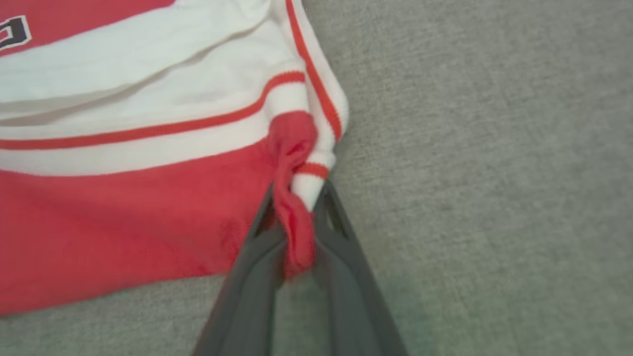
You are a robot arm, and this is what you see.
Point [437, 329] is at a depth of 90 mm.
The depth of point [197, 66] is 115 mm.
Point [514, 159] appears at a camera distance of 102 mm.
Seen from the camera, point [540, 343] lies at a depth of 86 mm.
